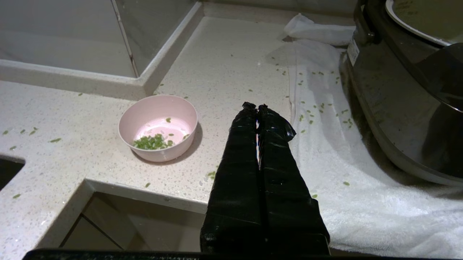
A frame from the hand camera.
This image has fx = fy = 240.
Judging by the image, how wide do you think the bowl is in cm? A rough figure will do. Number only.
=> 12
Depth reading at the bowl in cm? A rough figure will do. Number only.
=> 42
